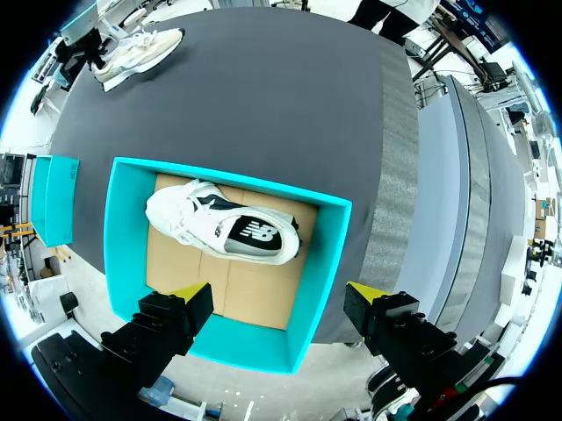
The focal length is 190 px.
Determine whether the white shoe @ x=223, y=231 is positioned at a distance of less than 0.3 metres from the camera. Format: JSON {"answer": true}
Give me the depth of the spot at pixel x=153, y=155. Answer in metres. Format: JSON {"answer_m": 0.341}
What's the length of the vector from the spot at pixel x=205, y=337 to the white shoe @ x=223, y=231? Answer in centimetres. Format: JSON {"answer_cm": 22.4}
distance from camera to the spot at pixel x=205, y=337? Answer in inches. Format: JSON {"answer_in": 10.8}
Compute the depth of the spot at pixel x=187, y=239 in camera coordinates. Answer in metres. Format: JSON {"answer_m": 0.245}
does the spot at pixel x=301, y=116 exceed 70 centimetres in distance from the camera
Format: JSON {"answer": false}
